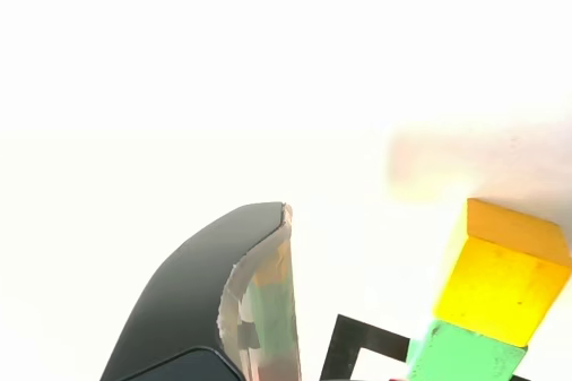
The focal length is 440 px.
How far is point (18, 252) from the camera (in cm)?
33.0
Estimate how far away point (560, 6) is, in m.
0.155
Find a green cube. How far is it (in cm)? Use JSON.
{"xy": [464, 365], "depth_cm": 19.3}
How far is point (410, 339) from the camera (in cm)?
24.2
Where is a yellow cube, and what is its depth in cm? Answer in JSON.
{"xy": [513, 263], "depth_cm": 16.2}
